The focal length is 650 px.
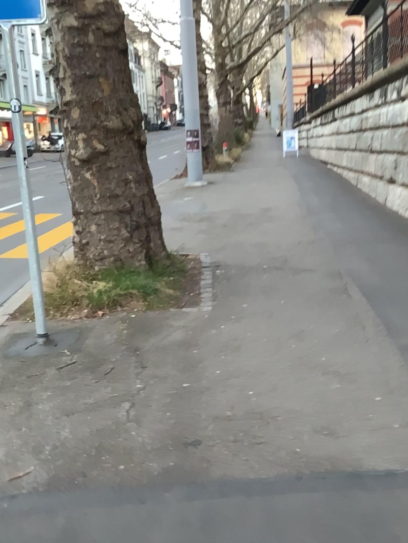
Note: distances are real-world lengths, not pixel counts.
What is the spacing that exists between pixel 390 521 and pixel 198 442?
3.45ft

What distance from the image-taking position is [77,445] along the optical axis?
321 centimetres

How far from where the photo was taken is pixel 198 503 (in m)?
2.62

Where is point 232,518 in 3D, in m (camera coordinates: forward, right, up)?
(2.49, 0.11, -0.96)

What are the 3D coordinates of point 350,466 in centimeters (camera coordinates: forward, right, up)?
(277, 63, -85)

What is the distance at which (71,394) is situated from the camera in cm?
384

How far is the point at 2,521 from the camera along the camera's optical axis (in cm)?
263

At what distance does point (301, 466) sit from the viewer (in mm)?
2817

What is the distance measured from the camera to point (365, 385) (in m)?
3.59

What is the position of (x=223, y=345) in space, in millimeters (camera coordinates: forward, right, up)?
(4473, 134, -517)

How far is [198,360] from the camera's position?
4233 mm

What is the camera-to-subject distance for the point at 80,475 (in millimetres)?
2935

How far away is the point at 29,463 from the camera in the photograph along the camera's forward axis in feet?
10.1
